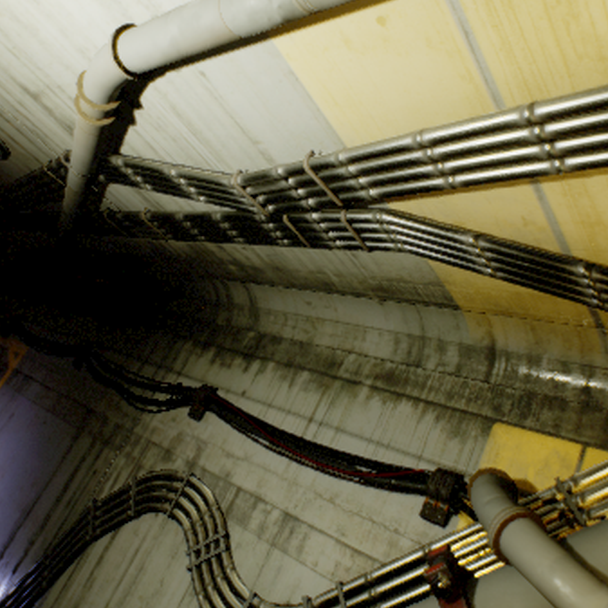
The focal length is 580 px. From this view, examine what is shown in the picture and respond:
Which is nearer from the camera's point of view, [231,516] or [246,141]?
[246,141]

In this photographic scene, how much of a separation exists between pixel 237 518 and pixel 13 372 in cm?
603

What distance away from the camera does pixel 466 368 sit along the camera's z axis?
490 centimetres

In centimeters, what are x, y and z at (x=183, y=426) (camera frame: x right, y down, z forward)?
(-135, 134, 649)

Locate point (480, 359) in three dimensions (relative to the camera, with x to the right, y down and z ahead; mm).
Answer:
(1449, 443, 4837)

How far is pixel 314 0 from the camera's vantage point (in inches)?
90.7

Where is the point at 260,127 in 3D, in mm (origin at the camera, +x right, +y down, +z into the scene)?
(-292, -1189, 3772)

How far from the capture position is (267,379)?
20.2 feet

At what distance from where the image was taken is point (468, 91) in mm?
2726

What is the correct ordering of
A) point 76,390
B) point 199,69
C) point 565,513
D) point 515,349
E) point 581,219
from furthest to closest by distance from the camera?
point 76,390 → point 515,349 → point 565,513 → point 199,69 → point 581,219

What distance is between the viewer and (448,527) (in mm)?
4299

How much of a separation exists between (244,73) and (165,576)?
14.8ft

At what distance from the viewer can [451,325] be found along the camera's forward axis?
195 inches

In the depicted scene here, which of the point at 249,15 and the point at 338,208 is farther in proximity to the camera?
the point at 338,208

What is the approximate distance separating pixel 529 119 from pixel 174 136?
2.81 metres

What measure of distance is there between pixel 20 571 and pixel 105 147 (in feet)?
16.1

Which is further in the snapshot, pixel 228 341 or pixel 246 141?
pixel 228 341

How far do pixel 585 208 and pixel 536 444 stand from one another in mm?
1937

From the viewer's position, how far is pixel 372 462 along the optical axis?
15.9ft

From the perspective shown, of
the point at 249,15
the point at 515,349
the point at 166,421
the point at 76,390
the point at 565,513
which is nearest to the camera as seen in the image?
the point at 249,15

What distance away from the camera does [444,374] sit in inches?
197

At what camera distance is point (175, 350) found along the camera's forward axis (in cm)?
737

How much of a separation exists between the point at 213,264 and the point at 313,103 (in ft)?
11.6
